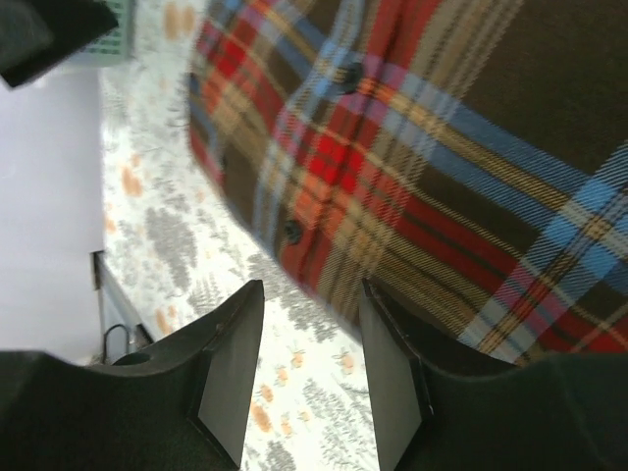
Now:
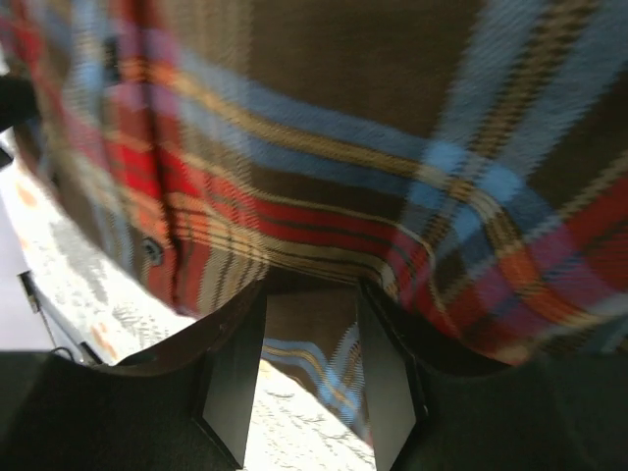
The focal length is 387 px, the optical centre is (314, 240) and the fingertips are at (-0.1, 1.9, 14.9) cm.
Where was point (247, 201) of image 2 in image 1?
[401, 200]
